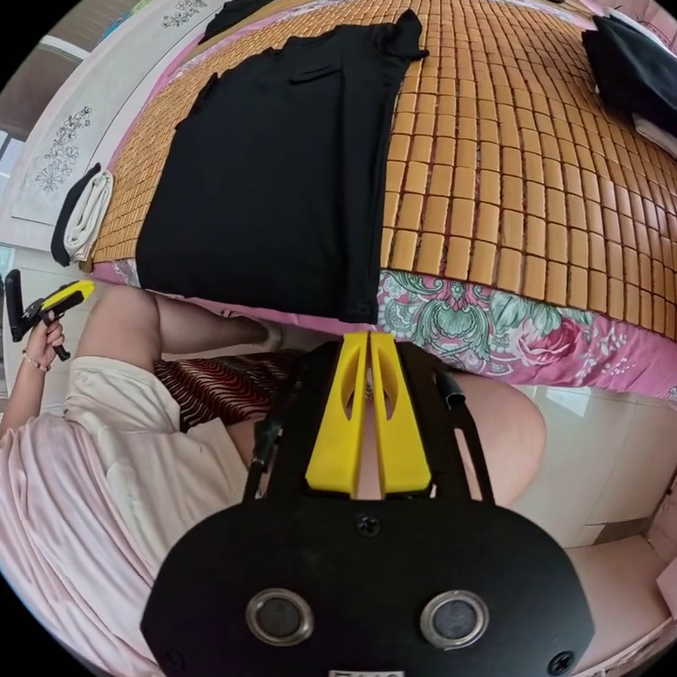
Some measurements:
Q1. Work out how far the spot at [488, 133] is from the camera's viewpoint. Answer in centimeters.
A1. roughly 15.1 cm

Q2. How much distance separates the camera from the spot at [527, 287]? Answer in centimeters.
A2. roughly 14.7 cm

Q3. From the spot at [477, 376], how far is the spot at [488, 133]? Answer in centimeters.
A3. roughly 23.3 cm

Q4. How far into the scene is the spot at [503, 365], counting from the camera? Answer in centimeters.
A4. roughly 17.6 cm

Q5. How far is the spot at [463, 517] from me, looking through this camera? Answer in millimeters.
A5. roughly 41 mm

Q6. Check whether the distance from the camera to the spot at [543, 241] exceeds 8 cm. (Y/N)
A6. Y

